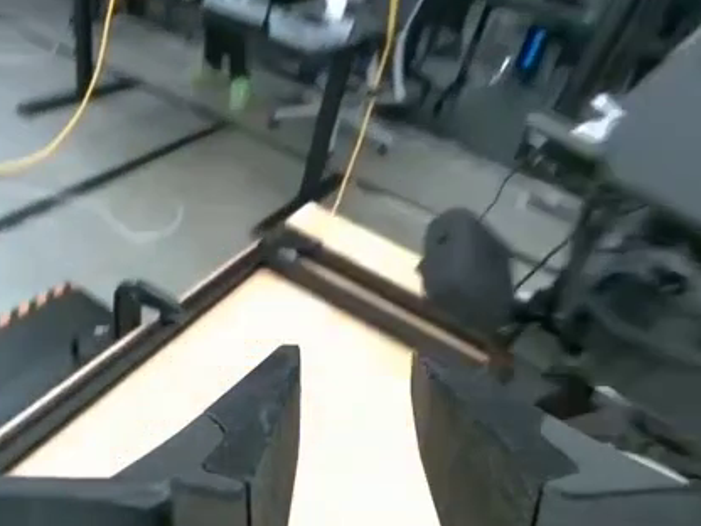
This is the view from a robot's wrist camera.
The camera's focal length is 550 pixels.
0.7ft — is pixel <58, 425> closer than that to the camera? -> no
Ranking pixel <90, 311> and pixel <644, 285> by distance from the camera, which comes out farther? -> pixel <90, 311>
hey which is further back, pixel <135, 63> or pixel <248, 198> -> pixel <135, 63>
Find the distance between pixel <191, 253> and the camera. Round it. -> around 7ft
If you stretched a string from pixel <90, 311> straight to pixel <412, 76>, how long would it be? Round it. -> around 9ft
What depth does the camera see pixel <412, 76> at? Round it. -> around 12ft
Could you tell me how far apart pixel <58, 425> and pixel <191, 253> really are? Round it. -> around 5ft
